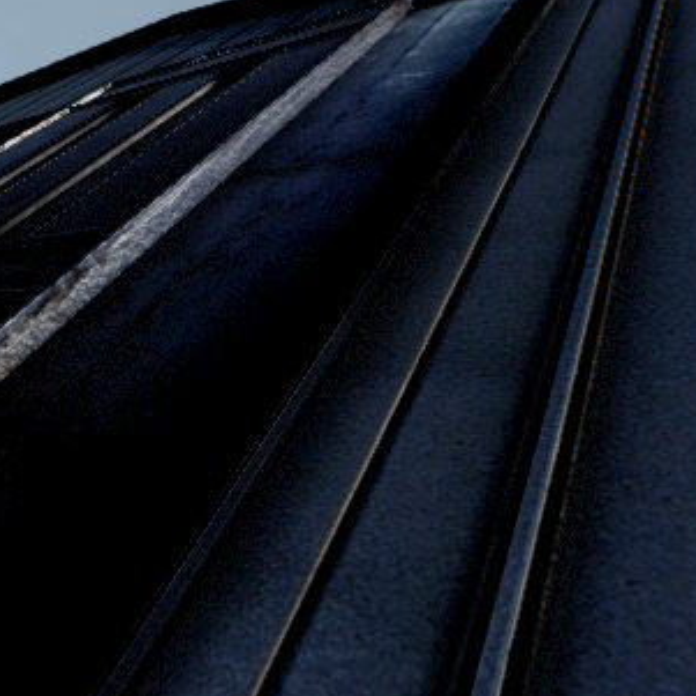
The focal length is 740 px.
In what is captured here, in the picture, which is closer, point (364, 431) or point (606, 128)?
point (364, 431)

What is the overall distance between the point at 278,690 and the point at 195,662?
24cm

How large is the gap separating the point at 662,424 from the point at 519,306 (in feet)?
2.42

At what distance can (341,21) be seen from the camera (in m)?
8.19

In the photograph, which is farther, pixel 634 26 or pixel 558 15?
pixel 558 15

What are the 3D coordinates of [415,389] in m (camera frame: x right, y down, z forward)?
(0.20, 0.12, 2.49)

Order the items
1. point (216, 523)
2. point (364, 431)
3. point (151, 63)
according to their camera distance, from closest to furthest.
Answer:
point (216, 523) → point (364, 431) → point (151, 63)

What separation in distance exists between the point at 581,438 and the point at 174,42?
1430 centimetres

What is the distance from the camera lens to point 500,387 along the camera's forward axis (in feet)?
7.83

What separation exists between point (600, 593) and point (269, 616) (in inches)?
29.1

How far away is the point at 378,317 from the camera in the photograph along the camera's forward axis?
9.57 feet

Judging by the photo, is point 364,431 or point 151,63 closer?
point 364,431

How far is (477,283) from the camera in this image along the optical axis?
9.62 ft

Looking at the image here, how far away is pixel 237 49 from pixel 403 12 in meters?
2.34

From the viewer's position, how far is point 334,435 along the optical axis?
94.4 inches

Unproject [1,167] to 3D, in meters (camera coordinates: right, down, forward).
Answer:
(-3.80, -1.98, 7.45)

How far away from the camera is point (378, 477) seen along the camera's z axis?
2195 mm

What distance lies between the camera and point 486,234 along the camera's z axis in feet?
10.6

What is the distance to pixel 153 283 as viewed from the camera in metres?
3.80

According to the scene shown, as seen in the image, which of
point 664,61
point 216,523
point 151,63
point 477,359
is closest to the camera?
point 216,523

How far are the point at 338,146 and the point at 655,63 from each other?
5.99 feet

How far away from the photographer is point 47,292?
3.58 meters

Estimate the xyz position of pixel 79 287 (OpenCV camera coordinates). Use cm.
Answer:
(-144, -32, 378)
